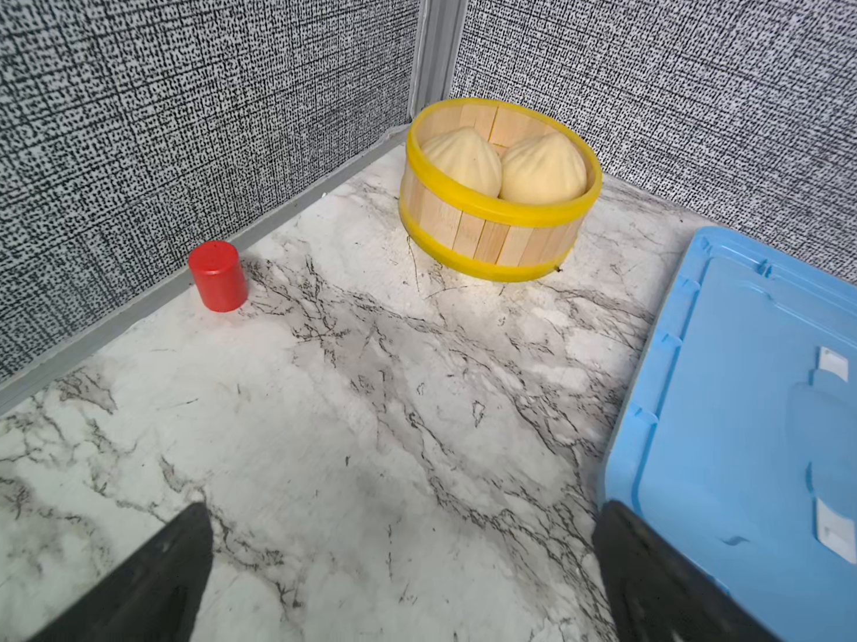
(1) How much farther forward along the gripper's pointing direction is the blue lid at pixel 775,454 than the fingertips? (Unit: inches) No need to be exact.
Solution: ~5 in
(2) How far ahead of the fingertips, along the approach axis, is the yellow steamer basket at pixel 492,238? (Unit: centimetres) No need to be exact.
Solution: ~22 cm
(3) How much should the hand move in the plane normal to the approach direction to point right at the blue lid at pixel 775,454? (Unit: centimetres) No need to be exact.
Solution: 24 cm right / 10 cm down
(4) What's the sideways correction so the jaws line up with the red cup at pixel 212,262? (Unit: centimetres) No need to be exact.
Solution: 12 cm left
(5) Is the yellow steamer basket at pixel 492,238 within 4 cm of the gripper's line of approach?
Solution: no
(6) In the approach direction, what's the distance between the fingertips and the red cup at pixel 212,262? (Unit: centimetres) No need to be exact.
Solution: ~17 cm
